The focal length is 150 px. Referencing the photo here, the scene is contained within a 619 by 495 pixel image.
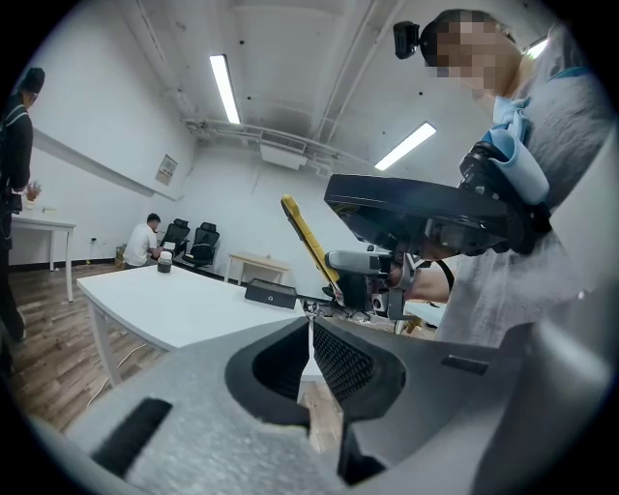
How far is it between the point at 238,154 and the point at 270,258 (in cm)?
267.6

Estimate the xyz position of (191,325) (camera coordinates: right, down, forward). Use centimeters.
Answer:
(-35.0, 23.3, 33.5)

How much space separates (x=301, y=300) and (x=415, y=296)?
3.181m

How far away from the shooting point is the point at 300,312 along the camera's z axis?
26.60 inches

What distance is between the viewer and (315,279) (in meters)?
3.351

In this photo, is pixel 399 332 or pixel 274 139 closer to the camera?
pixel 399 332

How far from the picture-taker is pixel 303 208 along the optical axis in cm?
331.3

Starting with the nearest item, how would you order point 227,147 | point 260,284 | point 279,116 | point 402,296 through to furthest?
point 402,296
point 260,284
point 279,116
point 227,147

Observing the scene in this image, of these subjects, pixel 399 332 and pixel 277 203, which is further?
pixel 277 203

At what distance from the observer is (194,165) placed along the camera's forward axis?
2784 millimetres

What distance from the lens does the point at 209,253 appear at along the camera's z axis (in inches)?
102.26

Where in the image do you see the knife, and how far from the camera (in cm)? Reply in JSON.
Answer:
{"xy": [309, 242], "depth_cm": 20.0}

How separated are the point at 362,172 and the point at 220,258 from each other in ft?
13.185

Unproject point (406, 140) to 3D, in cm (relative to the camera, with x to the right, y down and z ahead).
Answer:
(130.3, -143.5, 148.6)

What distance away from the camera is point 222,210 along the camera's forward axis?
2.969 m

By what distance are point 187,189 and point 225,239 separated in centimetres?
162.4

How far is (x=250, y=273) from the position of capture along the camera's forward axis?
308.0cm

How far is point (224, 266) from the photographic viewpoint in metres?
2.985
